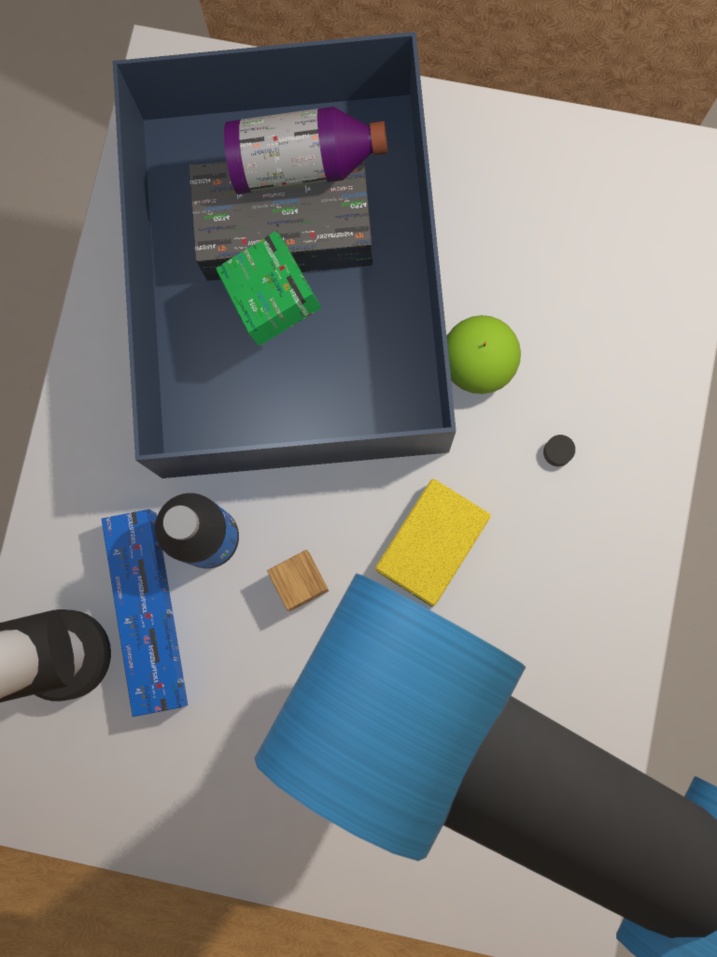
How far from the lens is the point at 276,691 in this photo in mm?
1088

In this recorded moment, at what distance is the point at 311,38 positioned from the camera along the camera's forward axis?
1500 mm

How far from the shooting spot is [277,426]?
1124 millimetres

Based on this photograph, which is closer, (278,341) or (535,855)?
(535,855)

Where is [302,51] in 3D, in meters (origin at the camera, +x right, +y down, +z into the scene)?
(-0.056, -0.423, 1.068)

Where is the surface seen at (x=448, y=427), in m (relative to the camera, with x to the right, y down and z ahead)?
(0.087, -0.049, 1.037)

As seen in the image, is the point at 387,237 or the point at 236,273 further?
the point at 387,237

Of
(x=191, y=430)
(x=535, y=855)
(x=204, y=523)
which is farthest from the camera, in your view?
(x=191, y=430)

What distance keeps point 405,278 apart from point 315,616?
368 mm

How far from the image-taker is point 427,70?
4.985 ft

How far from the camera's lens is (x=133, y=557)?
1.074 meters

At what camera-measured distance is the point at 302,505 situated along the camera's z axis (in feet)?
3.656

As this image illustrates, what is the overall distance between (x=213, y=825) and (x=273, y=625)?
20.5 centimetres

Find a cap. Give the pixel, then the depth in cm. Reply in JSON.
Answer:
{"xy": [559, 450], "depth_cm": 109.6}

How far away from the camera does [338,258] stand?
3.652 ft

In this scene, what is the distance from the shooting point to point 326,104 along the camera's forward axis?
46.19 inches

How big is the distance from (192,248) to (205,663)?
439mm

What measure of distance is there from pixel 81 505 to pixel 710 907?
73.4cm
